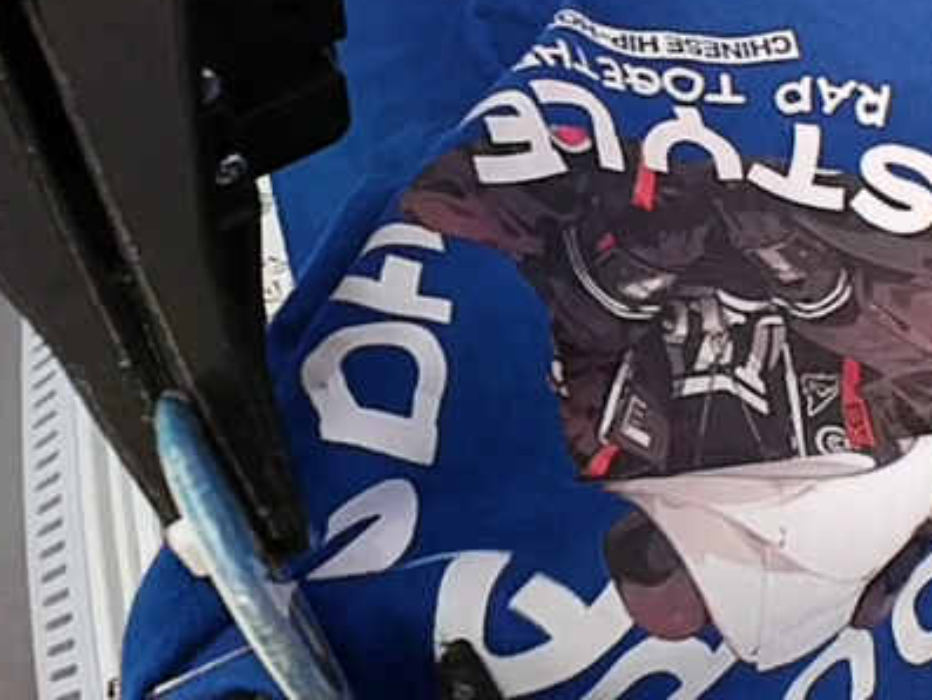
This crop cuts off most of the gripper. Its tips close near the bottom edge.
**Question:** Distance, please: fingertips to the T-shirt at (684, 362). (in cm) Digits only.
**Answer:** 13.2

